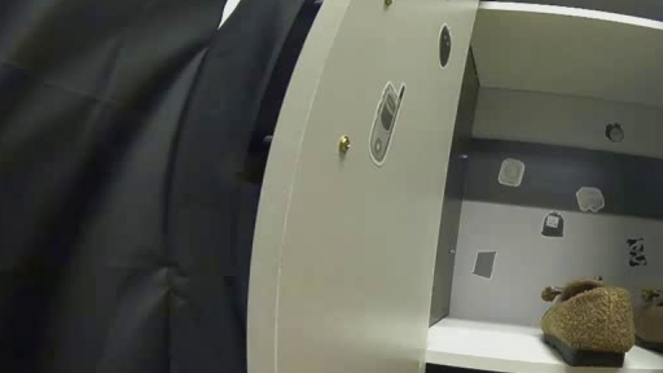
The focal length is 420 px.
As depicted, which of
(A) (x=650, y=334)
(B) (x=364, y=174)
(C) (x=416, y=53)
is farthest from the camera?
(A) (x=650, y=334)

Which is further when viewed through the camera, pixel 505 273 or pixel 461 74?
pixel 505 273

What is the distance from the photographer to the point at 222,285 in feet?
3.133

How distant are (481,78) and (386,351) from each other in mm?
557

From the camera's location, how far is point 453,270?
2.082ft

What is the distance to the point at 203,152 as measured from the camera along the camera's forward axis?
991 mm

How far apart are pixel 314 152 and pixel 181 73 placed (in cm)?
98.1

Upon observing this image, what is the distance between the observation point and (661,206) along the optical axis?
50.7 centimetres

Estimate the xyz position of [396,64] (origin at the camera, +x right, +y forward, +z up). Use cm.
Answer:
(3.5, 25.2, 8.8)

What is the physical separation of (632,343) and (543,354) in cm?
10.5

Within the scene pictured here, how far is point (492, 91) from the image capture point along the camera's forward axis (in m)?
0.670

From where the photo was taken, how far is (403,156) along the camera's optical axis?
28.6 centimetres

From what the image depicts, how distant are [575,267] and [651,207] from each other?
0.175 meters

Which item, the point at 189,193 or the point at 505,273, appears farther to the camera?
the point at 189,193

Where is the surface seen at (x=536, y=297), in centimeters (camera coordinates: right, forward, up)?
(31.8, 57.1, -19.9)

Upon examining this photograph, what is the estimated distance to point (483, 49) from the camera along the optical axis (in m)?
0.570

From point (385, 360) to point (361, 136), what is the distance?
0.573 feet

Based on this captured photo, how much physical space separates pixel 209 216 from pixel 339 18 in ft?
2.810

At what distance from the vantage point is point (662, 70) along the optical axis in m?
0.444

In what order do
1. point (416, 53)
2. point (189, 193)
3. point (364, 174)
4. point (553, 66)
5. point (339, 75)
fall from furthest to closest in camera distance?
1. point (189, 193)
2. point (553, 66)
3. point (416, 53)
4. point (364, 174)
5. point (339, 75)

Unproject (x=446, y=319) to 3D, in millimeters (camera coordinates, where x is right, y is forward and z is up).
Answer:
(170, 591, -233)

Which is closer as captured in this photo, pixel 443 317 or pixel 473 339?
pixel 473 339

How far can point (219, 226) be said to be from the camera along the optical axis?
0.976 meters
